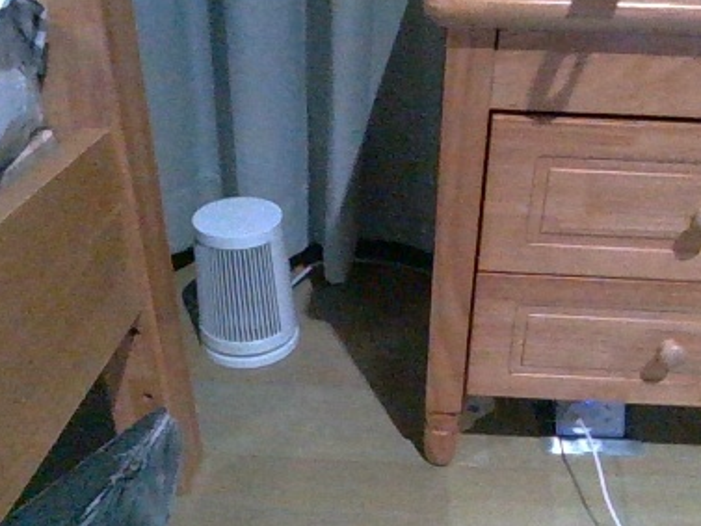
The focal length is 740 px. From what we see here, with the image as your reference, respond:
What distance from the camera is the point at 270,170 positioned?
3.356 feet

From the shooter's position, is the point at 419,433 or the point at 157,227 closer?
the point at 157,227

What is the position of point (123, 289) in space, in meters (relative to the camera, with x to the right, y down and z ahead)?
(-0.182, 0.022, 0.614)

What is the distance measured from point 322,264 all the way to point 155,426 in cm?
106.8

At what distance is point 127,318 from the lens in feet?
2.04

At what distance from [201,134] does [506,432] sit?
1.819 feet

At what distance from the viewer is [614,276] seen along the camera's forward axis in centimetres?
66.7

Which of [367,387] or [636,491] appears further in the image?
[367,387]

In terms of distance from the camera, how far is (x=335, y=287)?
1.14 m

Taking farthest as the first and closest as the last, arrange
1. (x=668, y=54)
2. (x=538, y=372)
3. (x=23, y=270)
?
(x=538, y=372), (x=668, y=54), (x=23, y=270)

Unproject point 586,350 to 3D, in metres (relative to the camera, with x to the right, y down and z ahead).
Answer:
(0.233, 0.086, 0.715)

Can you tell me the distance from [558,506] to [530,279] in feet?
0.85

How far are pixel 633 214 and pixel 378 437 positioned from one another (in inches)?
16.00

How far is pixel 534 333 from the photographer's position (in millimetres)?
714

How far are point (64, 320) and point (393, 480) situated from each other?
43.7 cm

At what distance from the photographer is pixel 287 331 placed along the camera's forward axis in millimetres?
983

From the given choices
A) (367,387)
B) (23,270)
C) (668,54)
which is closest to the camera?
(23,270)

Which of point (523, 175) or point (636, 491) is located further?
point (636, 491)

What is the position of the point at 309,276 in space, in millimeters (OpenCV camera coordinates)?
(-64, 22, 1203)

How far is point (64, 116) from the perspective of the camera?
56.5 cm

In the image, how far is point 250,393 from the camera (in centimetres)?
93.8

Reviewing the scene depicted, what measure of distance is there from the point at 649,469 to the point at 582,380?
167mm

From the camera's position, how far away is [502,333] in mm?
720
